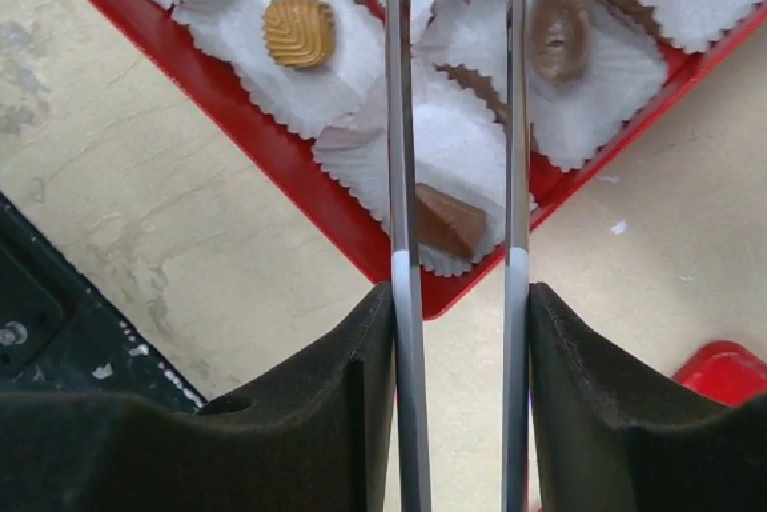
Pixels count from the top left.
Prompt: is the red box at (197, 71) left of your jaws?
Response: Yes.

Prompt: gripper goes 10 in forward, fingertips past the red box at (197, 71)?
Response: Yes.

